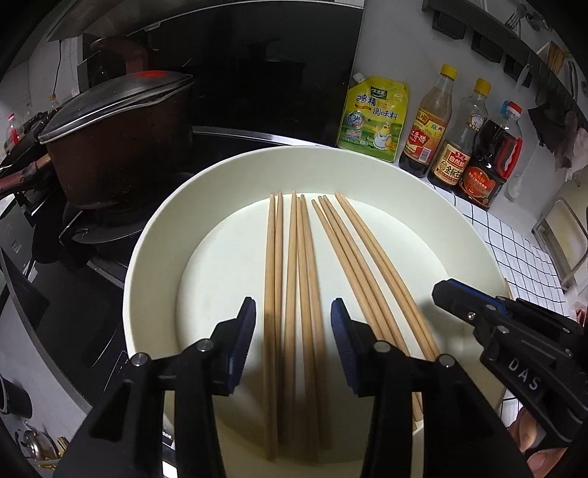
Q: distance camera the spot at pixel column 365, row 348
Use cm.
A: Around 7.7 cm.
Q: What's the depth to the yellow seasoning pouch at column 373, row 118, in cm?
A: Around 37.7 cm.
Q: what is distance between the yellow seasoning pouch at column 373, row 118 and the white plate at column 154, row 235
Use cm.
A: Around 43.3 cm.
